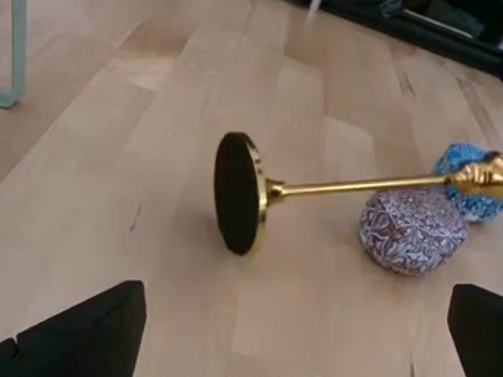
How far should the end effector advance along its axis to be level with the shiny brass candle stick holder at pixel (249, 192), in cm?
around 13.1 centimetres
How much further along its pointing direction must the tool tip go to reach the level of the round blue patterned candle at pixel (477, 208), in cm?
around 25.8 centimetres
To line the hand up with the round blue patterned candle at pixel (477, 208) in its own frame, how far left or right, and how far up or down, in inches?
6.6 inches right, 2.5 inches down
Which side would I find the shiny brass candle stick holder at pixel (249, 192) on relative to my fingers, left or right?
left
